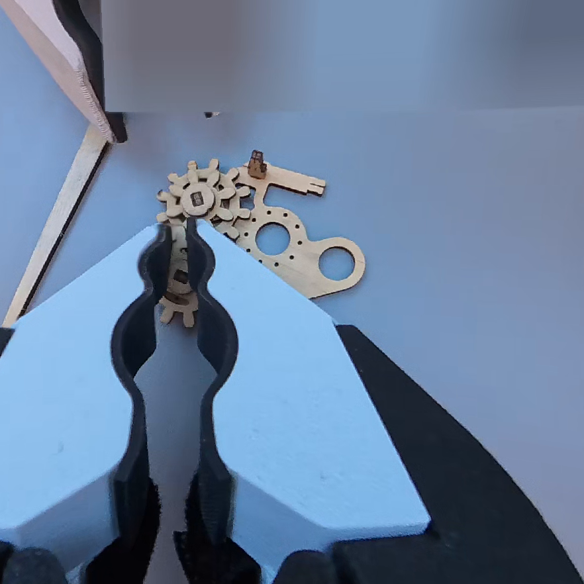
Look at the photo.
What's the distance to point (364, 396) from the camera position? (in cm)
about 8.6 cm
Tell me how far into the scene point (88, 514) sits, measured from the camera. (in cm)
about 6.6 cm
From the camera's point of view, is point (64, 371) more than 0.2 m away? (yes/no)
no
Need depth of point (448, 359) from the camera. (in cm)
about 16.2 cm
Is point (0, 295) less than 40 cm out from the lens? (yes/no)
yes
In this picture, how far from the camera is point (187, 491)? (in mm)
about 154 mm
